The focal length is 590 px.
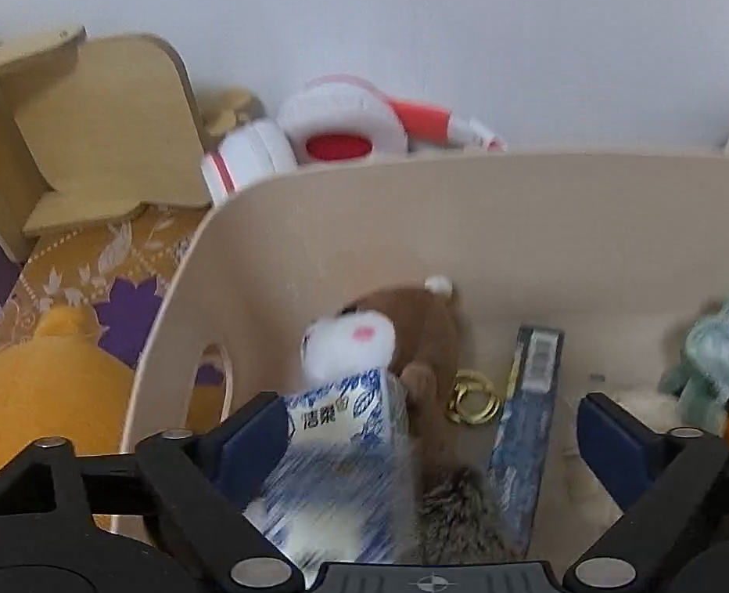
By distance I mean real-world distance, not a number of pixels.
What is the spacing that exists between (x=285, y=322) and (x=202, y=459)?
0.589 feet

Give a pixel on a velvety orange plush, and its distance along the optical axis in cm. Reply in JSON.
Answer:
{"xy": [30, 377], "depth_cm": 19.5}

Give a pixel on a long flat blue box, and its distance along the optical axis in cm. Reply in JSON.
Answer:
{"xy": [526, 440], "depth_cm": 24.4}

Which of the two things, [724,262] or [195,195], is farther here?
[195,195]

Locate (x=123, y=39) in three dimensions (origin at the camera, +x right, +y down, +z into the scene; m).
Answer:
(-0.150, -0.151, 0.309)

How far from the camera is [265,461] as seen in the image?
0.13 meters

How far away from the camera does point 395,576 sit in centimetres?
6.3

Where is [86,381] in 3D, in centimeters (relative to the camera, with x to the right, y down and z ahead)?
(-10.7, 3.3, 20.4)

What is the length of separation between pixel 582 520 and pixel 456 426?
76 millimetres

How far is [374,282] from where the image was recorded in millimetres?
280

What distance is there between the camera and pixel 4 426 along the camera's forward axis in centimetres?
18.1

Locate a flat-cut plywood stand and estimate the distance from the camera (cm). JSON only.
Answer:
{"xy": [84, 127], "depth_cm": 37.3}

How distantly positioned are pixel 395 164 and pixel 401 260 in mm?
51

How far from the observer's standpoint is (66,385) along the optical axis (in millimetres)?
198

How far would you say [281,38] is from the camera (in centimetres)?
37.2

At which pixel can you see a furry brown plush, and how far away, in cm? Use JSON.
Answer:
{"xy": [413, 323], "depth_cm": 23.7}

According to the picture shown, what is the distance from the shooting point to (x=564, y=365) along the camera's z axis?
284 millimetres

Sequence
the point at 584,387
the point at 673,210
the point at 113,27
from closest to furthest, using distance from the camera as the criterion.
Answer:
the point at 673,210, the point at 584,387, the point at 113,27

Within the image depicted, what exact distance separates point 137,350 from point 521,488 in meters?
0.23

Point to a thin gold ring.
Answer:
(475, 405)

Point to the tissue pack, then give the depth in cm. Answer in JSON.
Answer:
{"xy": [342, 456], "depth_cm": 18.9}

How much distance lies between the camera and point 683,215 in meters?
0.24

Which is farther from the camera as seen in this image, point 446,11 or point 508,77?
point 508,77
